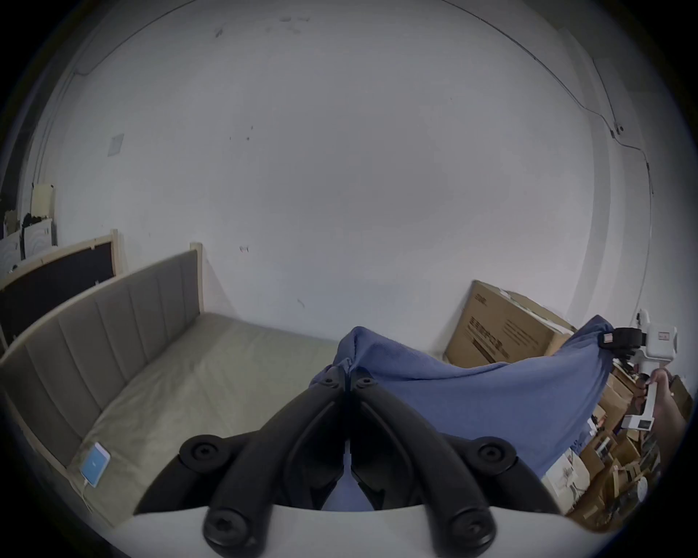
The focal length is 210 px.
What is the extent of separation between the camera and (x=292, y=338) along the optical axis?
101.9 centimetres

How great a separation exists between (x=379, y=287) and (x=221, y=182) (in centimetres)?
97.3

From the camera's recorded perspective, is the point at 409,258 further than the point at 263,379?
Yes

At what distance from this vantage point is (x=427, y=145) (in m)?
0.83

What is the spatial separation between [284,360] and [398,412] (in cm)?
88.5

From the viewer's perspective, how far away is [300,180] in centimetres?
86.3

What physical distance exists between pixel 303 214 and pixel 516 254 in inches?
50.65

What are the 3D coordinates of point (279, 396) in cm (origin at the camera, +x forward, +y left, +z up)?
(64.6, 25.3, -42.4)

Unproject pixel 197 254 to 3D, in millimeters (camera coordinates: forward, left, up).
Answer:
(882, 789, 133)

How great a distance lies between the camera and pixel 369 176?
87.4cm

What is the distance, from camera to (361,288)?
1039 mm

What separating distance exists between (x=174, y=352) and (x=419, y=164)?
1.41m

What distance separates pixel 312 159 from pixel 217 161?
0.50m

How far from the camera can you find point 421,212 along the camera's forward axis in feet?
3.07

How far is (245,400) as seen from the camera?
0.58 metres

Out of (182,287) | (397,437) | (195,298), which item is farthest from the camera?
(195,298)

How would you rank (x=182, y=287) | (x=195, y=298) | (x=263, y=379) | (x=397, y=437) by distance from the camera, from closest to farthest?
(x=397, y=437) → (x=263, y=379) → (x=182, y=287) → (x=195, y=298)

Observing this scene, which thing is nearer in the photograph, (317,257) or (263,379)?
(263,379)

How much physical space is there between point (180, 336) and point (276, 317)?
522mm

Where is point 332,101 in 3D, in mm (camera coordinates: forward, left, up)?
(740, 81, 854)

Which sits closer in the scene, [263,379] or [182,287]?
[263,379]

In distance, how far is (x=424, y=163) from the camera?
33.88 inches

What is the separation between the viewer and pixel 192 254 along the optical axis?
2.740 feet
